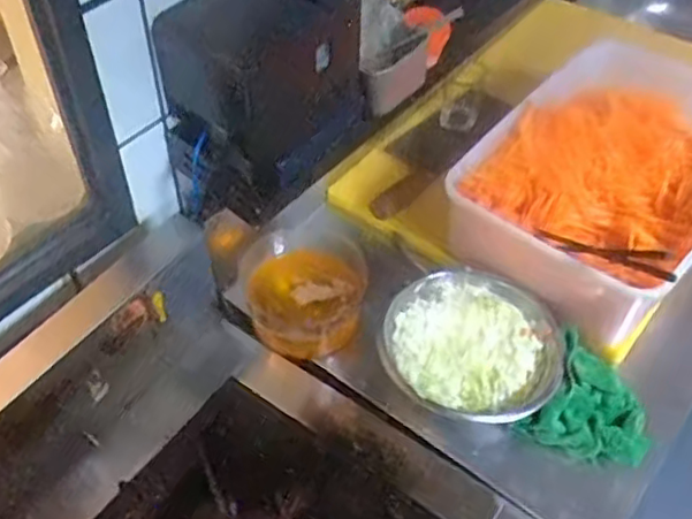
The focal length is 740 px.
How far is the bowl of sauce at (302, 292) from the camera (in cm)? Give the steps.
Opposite edges: (302, 224), (302, 359)
Physical span ≈ 15.0 cm
Span in the image = 359 − 224 = 135 px
Distance = focal length × physical span ÷ span in the image = 740 × 15.0 ÷ 135 = 82.2 cm
